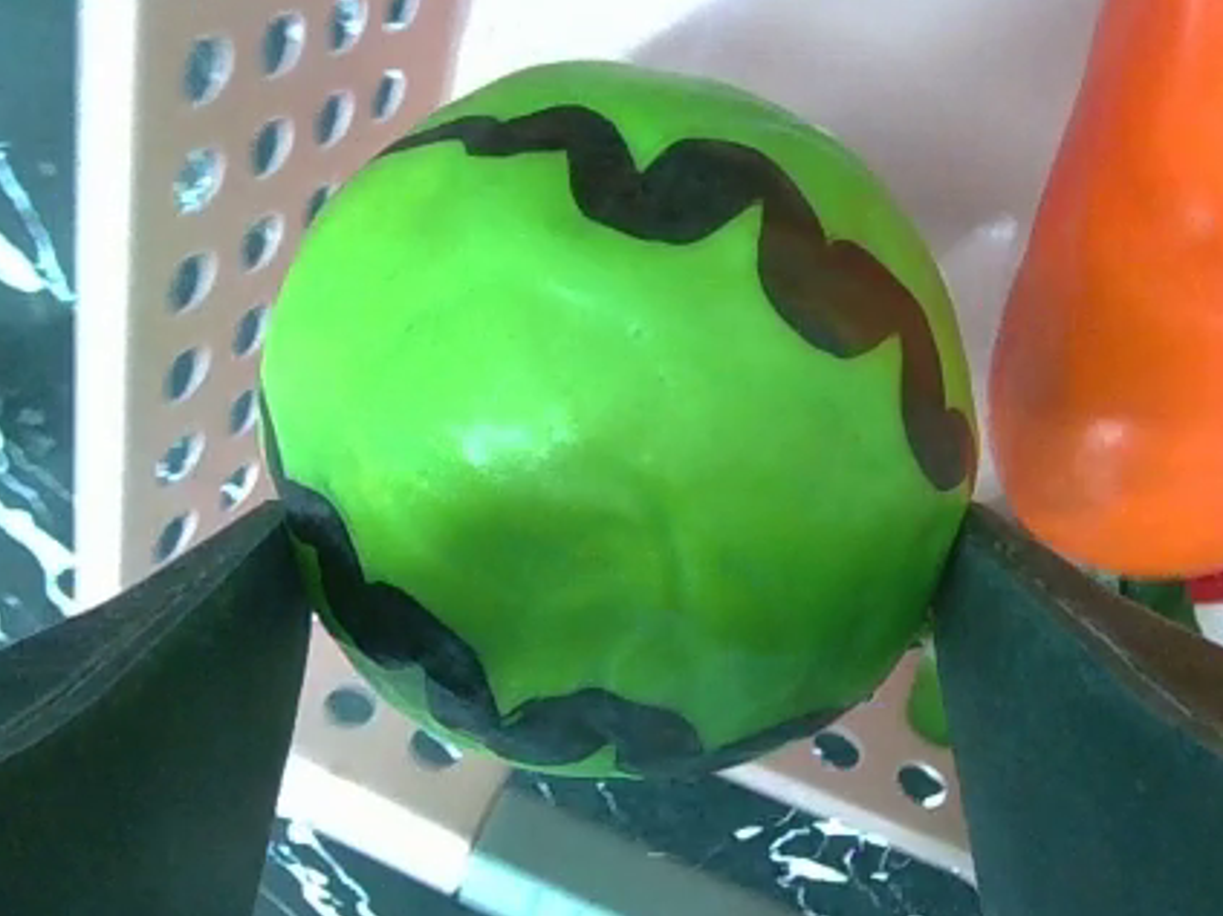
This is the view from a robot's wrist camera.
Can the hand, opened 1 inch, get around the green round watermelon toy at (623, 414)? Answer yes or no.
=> no
